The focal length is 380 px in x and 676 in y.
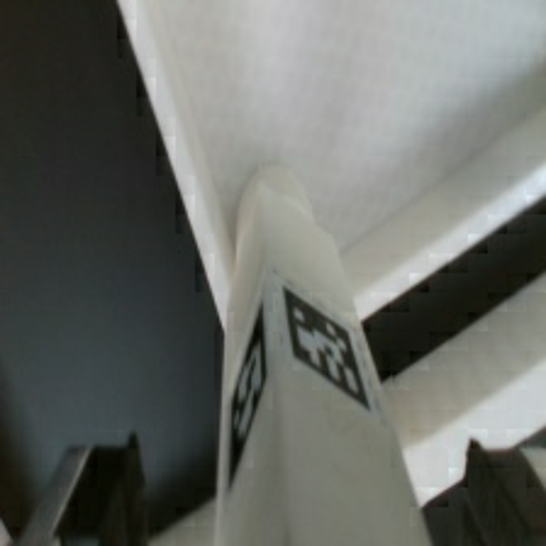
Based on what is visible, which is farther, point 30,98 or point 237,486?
point 30,98

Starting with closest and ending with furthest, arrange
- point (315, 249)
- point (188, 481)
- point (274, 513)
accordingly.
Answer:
1. point (274, 513)
2. point (315, 249)
3. point (188, 481)

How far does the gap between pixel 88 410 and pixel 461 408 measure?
0.171 meters

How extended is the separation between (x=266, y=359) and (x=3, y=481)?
180 mm

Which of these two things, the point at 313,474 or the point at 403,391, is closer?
the point at 313,474

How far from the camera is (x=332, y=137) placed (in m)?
0.162

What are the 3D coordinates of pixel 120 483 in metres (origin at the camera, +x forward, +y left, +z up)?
(0.077, 0.031, -0.024)

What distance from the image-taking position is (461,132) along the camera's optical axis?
0.166 meters

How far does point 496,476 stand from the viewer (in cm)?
7.8

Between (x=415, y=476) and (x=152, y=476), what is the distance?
0.421 feet

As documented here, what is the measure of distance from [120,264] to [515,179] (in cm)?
16.2

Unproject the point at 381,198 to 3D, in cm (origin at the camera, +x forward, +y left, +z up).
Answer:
(17.0, -4.6, 1.7)

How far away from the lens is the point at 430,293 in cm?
18.5

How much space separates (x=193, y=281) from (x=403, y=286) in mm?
90

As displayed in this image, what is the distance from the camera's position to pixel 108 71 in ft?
0.494

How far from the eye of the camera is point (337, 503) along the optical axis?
0.212 feet

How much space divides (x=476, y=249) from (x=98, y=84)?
170 millimetres

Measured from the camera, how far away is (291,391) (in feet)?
0.250

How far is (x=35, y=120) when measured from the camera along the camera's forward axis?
6.03 inches

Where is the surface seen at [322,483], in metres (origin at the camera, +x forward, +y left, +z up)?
(0.066, -0.008, -0.021)

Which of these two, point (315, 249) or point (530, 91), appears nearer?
point (315, 249)

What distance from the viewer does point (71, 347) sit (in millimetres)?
178

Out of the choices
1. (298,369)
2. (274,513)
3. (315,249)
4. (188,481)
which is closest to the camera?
(274,513)
